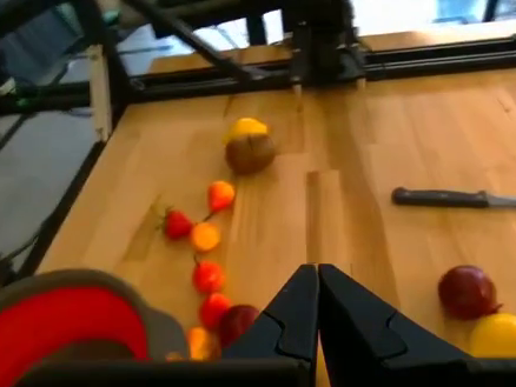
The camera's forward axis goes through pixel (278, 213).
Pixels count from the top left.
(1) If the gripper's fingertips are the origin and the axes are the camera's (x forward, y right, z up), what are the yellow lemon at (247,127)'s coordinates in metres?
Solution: [0.408, -0.062, 0.134]
